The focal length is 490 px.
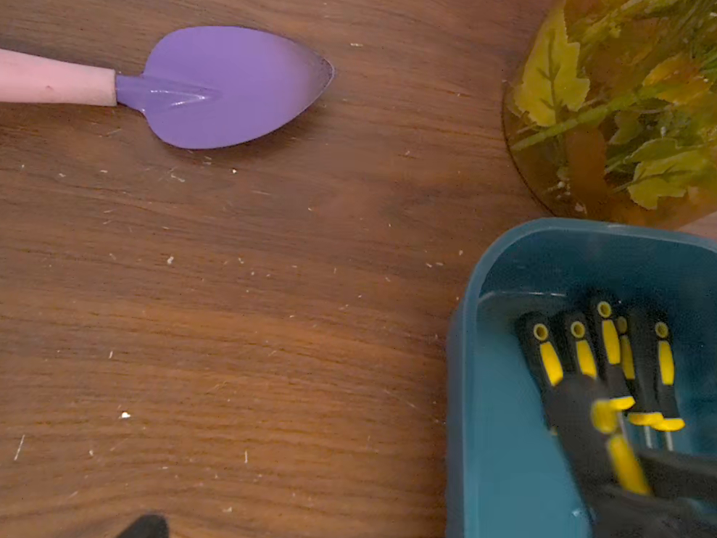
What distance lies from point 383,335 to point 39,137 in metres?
0.205

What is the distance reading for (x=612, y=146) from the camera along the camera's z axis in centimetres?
23.6

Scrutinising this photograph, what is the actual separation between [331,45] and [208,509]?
25.5cm

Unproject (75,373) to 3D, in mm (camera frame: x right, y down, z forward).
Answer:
(-130, 44, 242)

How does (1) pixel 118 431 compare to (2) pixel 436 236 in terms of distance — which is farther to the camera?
(2) pixel 436 236

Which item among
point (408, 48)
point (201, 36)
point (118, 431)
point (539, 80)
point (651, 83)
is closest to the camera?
point (651, 83)

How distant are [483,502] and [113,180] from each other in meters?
0.245

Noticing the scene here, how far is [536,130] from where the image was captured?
0.277 meters

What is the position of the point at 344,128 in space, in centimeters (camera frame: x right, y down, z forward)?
(-0.7, -8.0, 29.6)

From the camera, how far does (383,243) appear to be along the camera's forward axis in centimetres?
27.9

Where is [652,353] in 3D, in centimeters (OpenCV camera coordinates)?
(16.5, 4.4, 26.2)

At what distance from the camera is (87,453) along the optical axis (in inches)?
9.19

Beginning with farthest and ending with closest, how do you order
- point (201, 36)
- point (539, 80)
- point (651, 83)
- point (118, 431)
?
point (201, 36)
point (539, 80)
point (118, 431)
point (651, 83)

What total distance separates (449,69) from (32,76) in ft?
0.778

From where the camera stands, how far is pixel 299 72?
0.283 meters

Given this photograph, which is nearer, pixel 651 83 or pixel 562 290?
pixel 651 83

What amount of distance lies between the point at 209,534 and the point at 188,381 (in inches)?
2.52

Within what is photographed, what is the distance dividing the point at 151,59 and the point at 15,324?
0.485 feet

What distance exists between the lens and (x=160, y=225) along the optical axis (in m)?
0.265

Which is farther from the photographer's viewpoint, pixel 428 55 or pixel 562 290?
pixel 428 55

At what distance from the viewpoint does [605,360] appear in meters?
0.261

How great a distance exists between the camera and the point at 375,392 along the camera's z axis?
0.256m

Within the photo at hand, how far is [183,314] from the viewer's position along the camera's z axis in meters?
0.254
